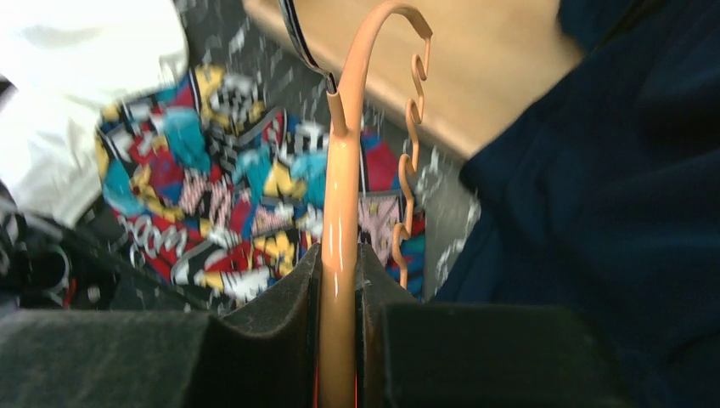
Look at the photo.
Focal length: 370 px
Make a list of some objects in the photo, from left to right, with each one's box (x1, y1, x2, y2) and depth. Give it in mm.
1. white cloth: [0, 0, 188, 226]; 516 mm
2. colorful patterned cloth: [98, 65, 425, 305]; 444 mm
3. light wooden board: [244, 0, 581, 160]; 429 mm
4. dark blue cloth: [436, 0, 720, 407]; 233 mm

